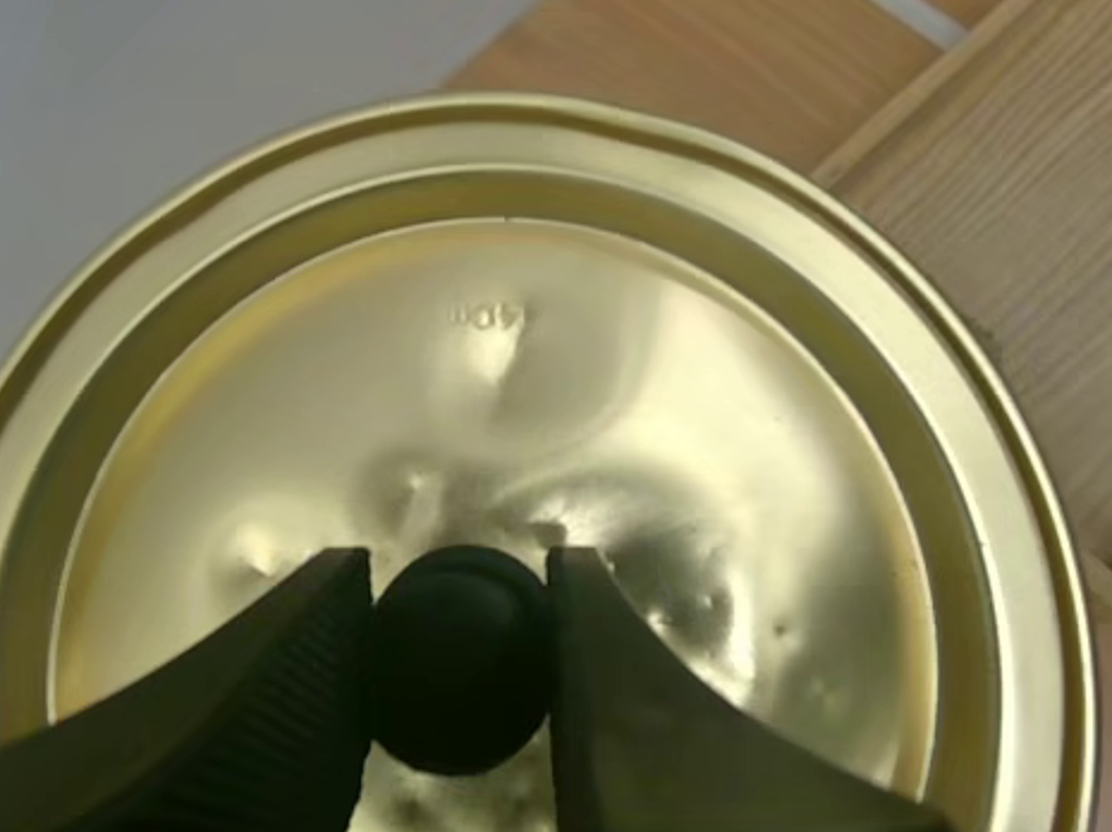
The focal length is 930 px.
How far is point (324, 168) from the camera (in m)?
0.146
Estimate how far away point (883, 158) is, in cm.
32.7
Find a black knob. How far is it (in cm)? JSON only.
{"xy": [460, 680], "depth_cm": 11.7}
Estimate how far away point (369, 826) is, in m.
0.135
